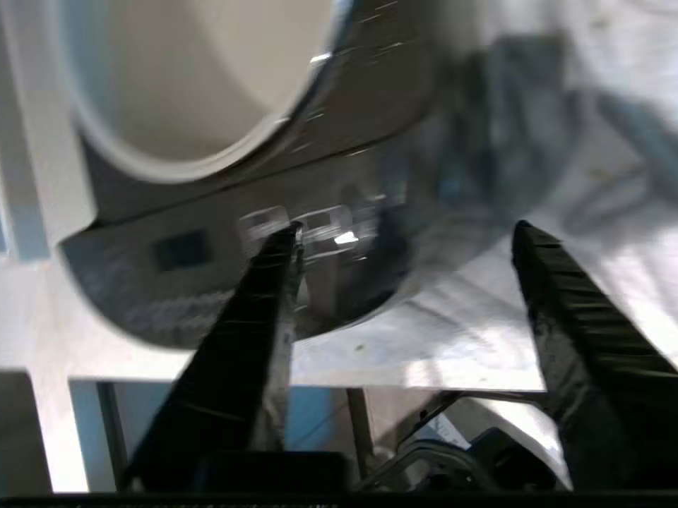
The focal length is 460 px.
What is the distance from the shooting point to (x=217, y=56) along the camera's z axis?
0.407 m

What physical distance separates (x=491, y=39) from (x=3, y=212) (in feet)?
2.166

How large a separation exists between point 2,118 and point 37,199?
4.71 inches

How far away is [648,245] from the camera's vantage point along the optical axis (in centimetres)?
28.5

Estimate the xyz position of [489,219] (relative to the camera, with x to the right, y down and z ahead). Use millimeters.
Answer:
(115, -26, 337)

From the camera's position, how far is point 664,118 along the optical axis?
0.874 feet

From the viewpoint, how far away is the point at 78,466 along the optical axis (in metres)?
0.673

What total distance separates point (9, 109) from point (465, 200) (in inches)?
26.33

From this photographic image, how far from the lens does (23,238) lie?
0.663 meters

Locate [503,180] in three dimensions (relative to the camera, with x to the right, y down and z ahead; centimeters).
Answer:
(12.2, -5.4, 32.8)

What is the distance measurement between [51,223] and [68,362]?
195 mm

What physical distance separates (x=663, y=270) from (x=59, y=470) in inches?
30.79

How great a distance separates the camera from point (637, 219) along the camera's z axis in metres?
0.284

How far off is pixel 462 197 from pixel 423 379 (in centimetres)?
16.2

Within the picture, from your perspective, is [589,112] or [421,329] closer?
[589,112]

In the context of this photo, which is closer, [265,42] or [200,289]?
[200,289]

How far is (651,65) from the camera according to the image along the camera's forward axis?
26.3 centimetres

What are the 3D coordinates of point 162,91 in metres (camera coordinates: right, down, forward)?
(-0.138, -0.128, 0.371)

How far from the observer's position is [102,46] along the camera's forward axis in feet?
1.138

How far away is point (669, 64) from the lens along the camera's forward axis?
0.853ft

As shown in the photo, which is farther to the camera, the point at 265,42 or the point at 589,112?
the point at 265,42
